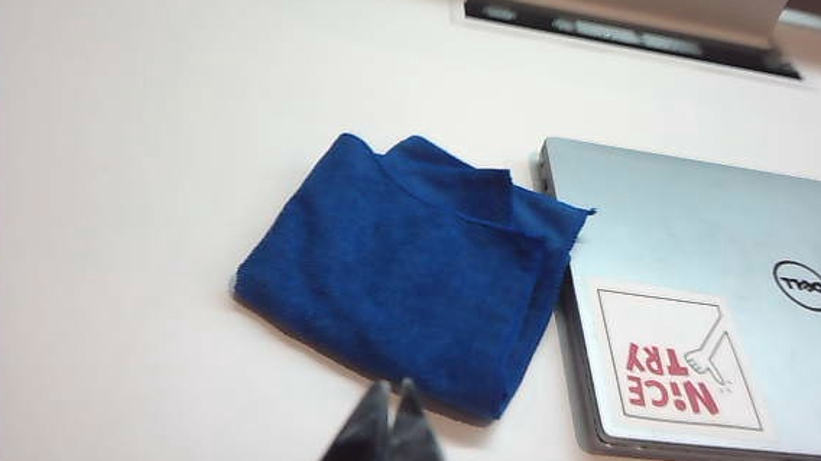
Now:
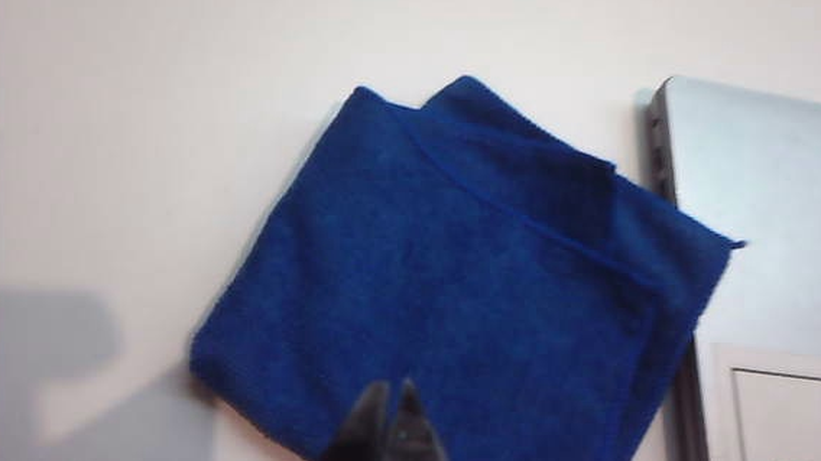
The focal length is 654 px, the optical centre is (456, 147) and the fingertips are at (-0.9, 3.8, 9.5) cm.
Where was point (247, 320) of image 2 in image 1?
[273, 254]
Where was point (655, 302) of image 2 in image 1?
[541, 248]
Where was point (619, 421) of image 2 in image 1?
[523, 320]
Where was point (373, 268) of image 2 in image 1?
[355, 233]
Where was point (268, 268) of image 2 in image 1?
[285, 228]
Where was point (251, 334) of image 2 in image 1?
[276, 262]
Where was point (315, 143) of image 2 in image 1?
[316, 162]
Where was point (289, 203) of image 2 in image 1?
[299, 195]
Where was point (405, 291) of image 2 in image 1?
[376, 248]
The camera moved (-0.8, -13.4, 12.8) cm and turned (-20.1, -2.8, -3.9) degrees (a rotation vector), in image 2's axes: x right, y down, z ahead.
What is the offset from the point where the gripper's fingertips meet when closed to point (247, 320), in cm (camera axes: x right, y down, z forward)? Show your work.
Match in image 1: (273, 254)
Lens distortion: small
With the camera's turn undone = (273, 254) rotated by (20.1, 2.8, 3.9) degrees = (307, 11)
Disparity in y = 11 − 320 = -309 px
Pixels from centre = 11 − 147 = -136 px
Depth = (focal length × move down − pixels from centre × move ahead) ÷ disparity = (654 × (-13.4) − (-136) × 12.8) ÷ (-309) = (-8763.6 − (-1740.8)) ÷ (-309) = -7022.8 ÷ (-309) = 22.7 cm
Right of the camera = (x − centre x) × depth ÷ focal length = (247 − 456) × 22.7 ÷ 654 = -7.3 cm
Down from the camera = (y − centre y) × depth ÷ focal length = (320 − 147) × 22.7 ÷ 654 = 6.0 cm
Offset = (right, down, depth) − fingertips = (-7.3, 6.0, 22.7) − (-0.9, 3.8, 9.5) = (-6.4, 2.2, 13.2) cm
Between the fingers? no
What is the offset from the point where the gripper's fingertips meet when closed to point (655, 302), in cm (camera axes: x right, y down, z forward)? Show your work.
Match in image 1: (541, 248)
Lens distortion: small
With the camera's turn undone = (541, 248) rotated by (20.1, 2.8, 3.9) degrees = (575, 23)
Disparity in y = 23 − 302 = -279 px
Pixels from centre = 23 − 147 = -124 px
Depth = (focal length × move down − pixels from centre × move ahead) ÷ disparity = (654 × (-13.4) − (-124) × 12.8) ÷ (-279) = (-8763.6 − (-1587.2)) ÷ (-279) = -7176.4 ÷ (-279) = 25.7 cm
Right of the camera = (x − centre x) × depth ÷ focal length = (655 − 456) × 25.7 ÷ 654 = 7.8 cm
Down from the camera = (y − centre y) × depth ÷ focal length = (302 − 147) × 25.7 ÷ 654 = 6.1 cm
Offset = (right, down, depth) − fingertips = (7.8, 6.1, 25.7) − (-0.9, 3.8, 9.5) = (8.7, 2.3, 16.2) cm
Between the fingers? no
